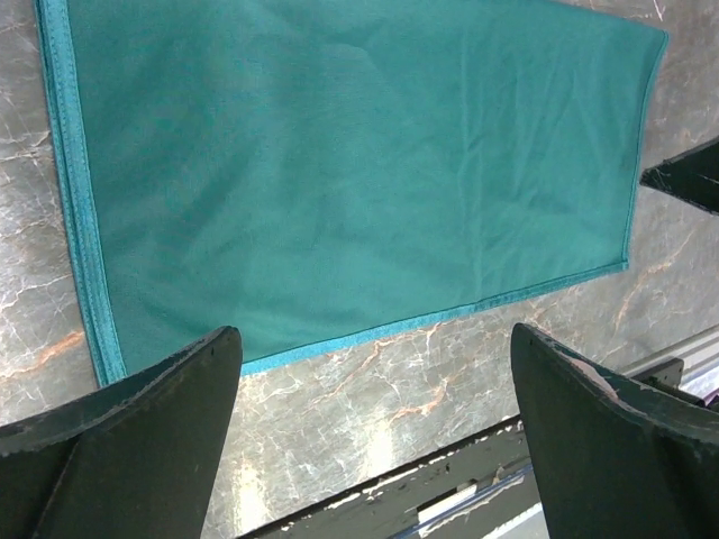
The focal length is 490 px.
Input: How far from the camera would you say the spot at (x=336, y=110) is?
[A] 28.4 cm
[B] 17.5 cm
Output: A
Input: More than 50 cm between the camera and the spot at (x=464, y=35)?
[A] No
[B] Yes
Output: A
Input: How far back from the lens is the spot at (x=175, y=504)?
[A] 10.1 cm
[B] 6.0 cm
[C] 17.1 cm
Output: A
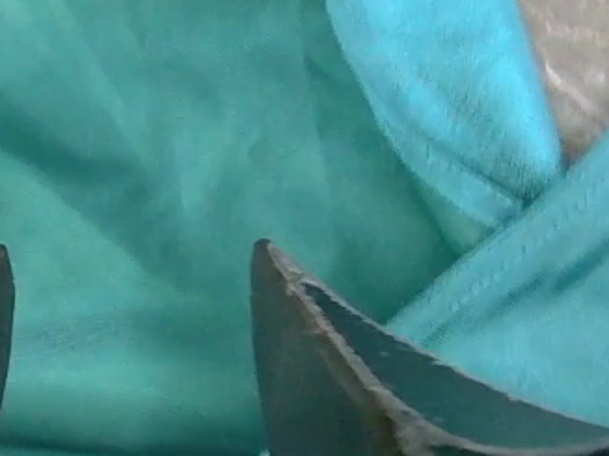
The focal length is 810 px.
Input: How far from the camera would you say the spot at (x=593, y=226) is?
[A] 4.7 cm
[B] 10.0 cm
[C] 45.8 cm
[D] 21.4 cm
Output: D
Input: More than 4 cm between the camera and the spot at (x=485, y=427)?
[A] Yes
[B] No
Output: A
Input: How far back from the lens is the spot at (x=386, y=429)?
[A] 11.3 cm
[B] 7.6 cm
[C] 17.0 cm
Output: B
